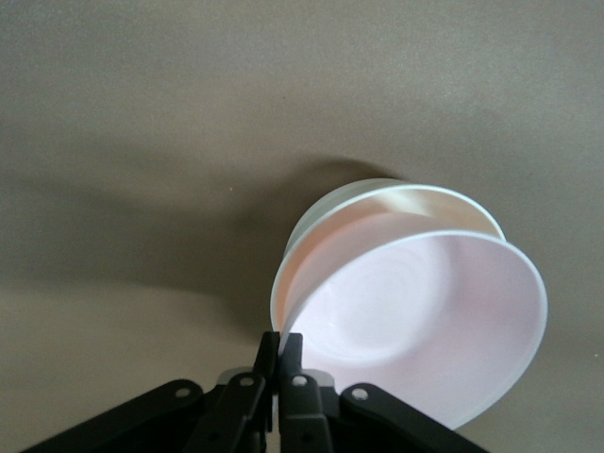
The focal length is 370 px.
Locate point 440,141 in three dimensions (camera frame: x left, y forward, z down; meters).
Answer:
(-0.070, 0.189, -0.046)

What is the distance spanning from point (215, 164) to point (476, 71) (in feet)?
0.444

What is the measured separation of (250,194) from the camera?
0.190m

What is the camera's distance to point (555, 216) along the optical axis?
0.218 m

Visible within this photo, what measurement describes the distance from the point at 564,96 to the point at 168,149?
203 millimetres

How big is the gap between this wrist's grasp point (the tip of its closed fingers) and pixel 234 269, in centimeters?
6.5

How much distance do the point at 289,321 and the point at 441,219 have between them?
8.8 centimetres

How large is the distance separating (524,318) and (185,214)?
171mm

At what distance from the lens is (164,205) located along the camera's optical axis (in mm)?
187

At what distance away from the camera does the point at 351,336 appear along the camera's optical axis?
20.1 cm

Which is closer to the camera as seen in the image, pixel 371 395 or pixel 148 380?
pixel 371 395

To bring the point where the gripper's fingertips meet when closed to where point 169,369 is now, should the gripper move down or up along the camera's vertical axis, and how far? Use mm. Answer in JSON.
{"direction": "down", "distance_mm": 26}

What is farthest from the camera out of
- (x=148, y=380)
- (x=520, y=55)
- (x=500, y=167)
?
(x=148, y=380)

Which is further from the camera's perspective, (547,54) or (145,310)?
(145,310)

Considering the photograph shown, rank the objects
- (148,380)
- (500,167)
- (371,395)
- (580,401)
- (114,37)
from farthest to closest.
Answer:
1. (580,401)
2. (148,380)
3. (500,167)
4. (114,37)
5. (371,395)

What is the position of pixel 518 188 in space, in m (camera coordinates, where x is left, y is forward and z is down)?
(-0.122, 0.207, -0.024)

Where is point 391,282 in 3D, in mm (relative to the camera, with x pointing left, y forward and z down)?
(-44, 188, 27)

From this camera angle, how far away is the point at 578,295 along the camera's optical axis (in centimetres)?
24.8

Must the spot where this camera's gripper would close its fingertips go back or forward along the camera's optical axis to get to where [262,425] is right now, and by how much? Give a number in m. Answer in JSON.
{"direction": "back", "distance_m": 0.046}

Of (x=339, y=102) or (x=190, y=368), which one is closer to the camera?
(x=339, y=102)

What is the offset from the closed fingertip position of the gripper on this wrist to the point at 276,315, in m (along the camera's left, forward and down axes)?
(0.005, 0.029, -0.017)

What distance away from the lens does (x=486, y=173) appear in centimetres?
20.0

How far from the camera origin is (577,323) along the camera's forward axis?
0.849 ft

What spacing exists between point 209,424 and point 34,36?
16.7 centimetres

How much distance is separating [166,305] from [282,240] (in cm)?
7.8

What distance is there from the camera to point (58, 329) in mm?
209

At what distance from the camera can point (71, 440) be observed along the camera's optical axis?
0.295 ft
